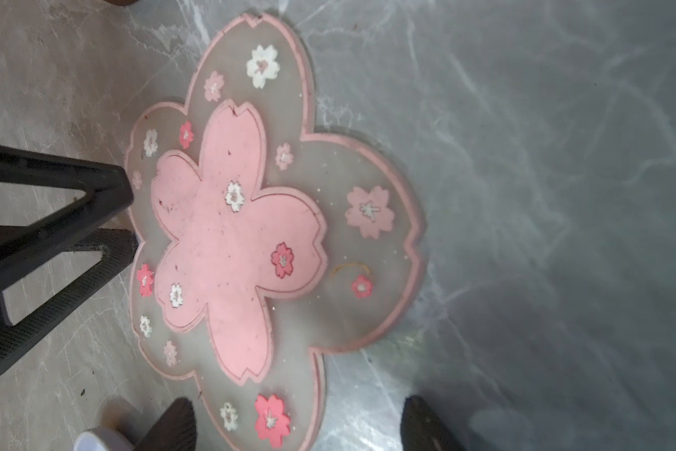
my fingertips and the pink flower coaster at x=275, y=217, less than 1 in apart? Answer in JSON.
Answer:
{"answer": false}
